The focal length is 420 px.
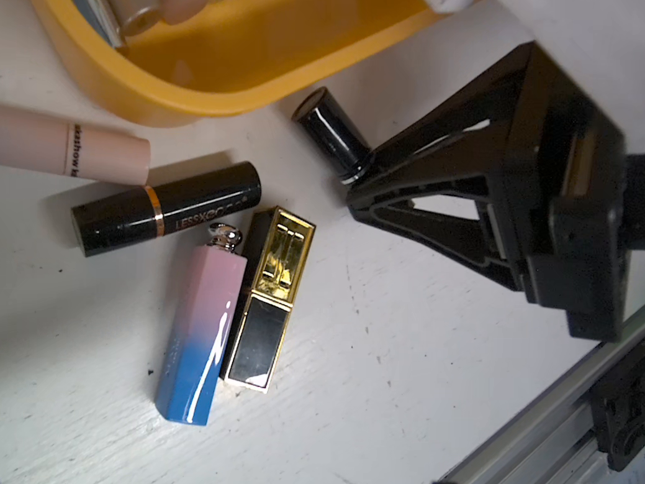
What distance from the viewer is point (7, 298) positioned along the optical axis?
0.14 metres

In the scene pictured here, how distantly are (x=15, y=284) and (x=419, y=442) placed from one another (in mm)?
237

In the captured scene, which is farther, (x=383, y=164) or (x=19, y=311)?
(x=383, y=164)

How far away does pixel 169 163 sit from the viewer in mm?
176

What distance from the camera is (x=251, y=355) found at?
0.17 m

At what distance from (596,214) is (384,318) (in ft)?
0.42

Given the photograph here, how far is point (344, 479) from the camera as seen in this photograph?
232 mm

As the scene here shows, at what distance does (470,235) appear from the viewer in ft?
0.62

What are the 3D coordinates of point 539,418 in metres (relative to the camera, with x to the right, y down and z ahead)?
(0.150, 0.120, 0.337)

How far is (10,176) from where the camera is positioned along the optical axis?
0.14 meters

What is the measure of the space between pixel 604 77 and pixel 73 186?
17.0 cm

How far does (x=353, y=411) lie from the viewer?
0.773 feet

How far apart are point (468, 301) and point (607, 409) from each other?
0.17m

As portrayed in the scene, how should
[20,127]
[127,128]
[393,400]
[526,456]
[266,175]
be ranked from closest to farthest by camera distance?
[20,127], [127,128], [266,175], [393,400], [526,456]

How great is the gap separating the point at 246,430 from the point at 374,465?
88 mm

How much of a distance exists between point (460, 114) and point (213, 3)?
0.374 ft

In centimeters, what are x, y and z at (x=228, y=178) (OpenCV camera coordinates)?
(-4.1, -2.5, 17.5)

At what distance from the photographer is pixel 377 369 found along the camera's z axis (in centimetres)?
24.6

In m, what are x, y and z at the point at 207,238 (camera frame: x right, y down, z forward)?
(-0.053, -0.001, 0.185)

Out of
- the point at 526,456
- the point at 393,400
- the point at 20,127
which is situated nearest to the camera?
the point at 20,127

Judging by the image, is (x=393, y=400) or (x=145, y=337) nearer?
(x=145, y=337)

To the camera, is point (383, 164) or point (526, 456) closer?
point (383, 164)

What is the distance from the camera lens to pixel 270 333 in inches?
7.11
